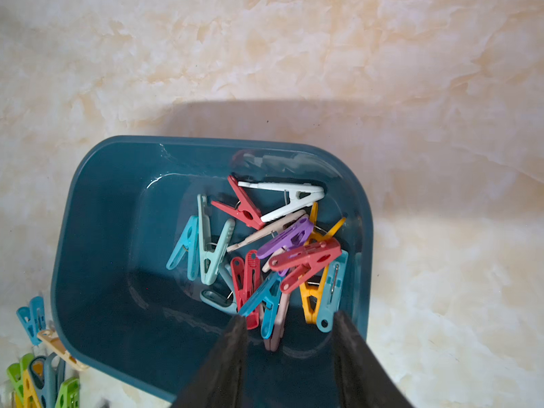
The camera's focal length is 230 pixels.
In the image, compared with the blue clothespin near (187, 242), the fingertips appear lower.
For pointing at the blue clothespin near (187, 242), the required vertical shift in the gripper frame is down.
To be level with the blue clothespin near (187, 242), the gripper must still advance 12 cm.
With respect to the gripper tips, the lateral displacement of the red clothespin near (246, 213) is 4 cm left.
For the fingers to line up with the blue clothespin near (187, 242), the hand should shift 10 cm left.
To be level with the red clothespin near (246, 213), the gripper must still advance 12 cm.
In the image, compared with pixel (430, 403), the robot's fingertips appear higher.
